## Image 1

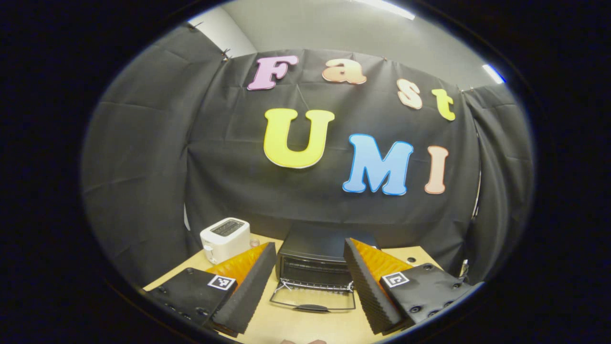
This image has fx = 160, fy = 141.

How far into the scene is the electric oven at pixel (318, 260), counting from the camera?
Depth: 38.9 cm.

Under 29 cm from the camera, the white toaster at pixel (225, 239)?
nope

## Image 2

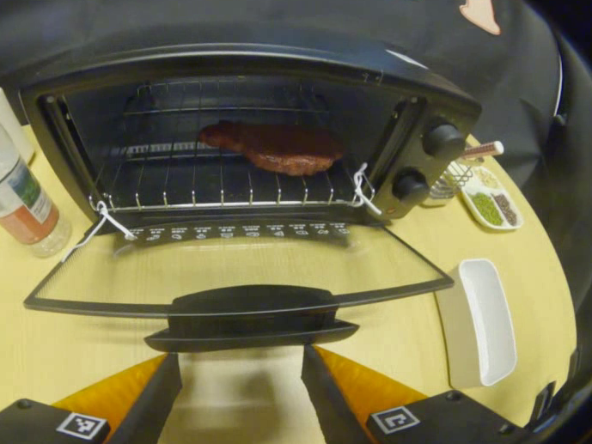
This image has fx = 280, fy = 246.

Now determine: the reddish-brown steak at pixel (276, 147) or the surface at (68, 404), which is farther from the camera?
Looks like the reddish-brown steak at pixel (276, 147).

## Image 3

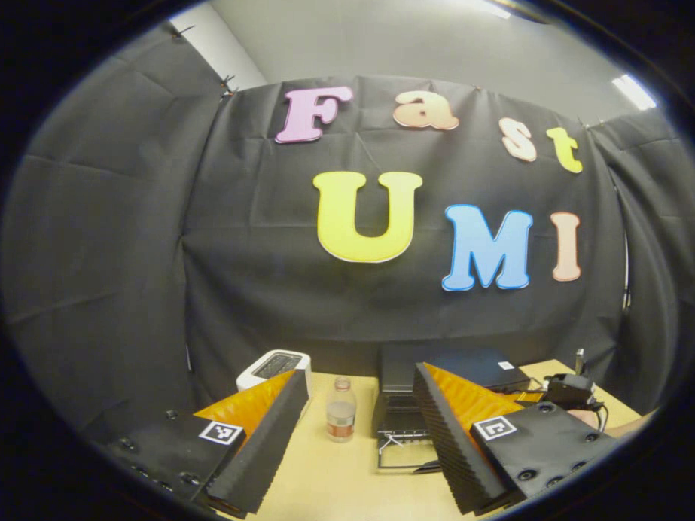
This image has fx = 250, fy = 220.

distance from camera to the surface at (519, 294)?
Maybe 72.3 cm.

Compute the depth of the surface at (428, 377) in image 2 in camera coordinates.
Looks like 20.1 cm.

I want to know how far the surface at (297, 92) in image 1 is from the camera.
The depth is 72.9 cm.

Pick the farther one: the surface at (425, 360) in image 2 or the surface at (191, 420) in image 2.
The surface at (425, 360) in image 2, it's more distant.

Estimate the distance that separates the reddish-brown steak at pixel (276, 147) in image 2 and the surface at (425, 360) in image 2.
About 26.4 cm.

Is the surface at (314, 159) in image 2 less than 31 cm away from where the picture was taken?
yep

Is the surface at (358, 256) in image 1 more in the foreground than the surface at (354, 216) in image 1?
yep

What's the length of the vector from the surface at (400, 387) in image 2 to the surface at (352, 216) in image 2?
About 19.9 cm.

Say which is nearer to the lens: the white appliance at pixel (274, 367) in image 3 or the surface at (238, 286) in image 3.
The white appliance at pixel (274, 367) in image 3.

